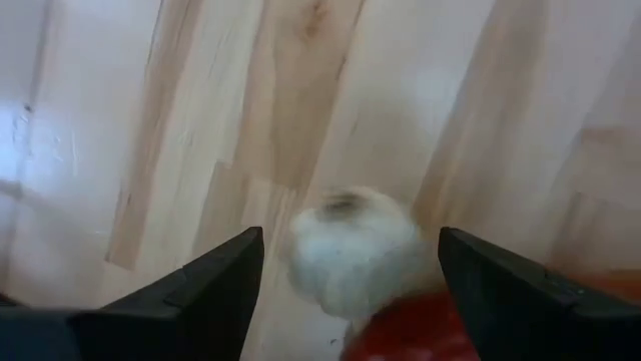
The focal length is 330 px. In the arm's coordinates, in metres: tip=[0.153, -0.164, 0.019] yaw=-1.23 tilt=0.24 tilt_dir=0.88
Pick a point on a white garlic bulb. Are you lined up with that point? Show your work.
White garlic bulb: at (356, 252)
Where the gripper would land: (355, 224)
Error right in the image: about 0.001 m
Error up in the image: about -0.010 m
Image right, in the arm's axes = (cos(yaw), sin(yaw)) = (cos(-1.23), sin(-1.23)) = (0.334, -0.942)
Image up, in the arm's axes = (-sin(yaw), cos(yaw)) = (0.942, 0.334)
Move = error right * image right + error up * image up = 0.001 * (0.334, -0.942) + (-0.010) * (0.942, 0.334) = (-0.009, -0.004) m
Target = tip + move = (0.153, -0.164) + (-0.009, -0.004) = (0.144, -0.168) m
Length of the move = sqrt((-0.009)^2 + (-0.004)^2) = 0.010 m
Lined up (within 0.02 m)? 0.010 < 0.02, so yes
